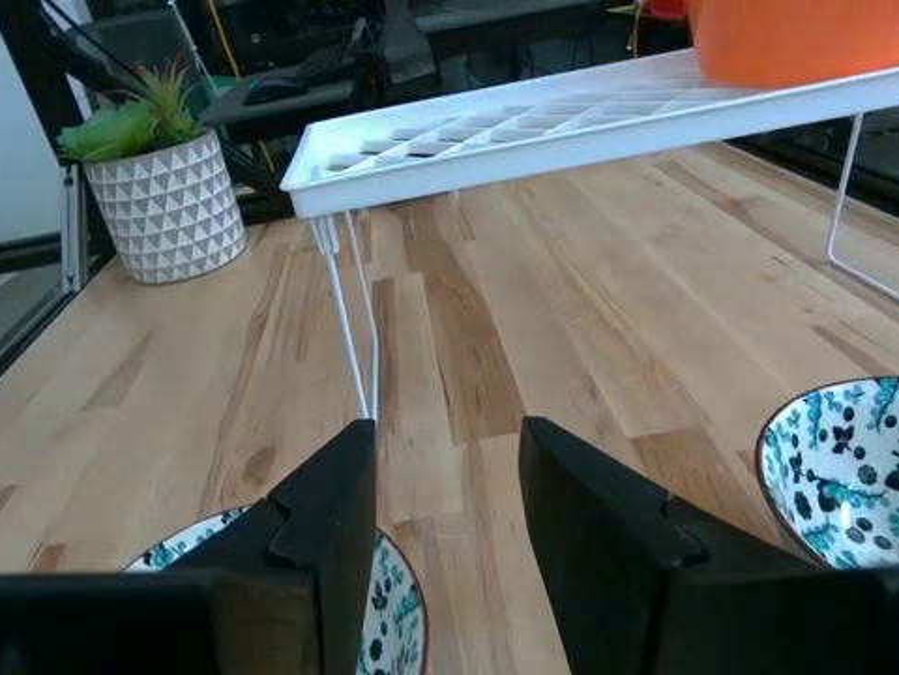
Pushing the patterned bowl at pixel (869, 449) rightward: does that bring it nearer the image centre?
No.
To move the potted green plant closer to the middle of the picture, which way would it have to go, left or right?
Right.
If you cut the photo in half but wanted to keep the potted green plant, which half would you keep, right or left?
Left.
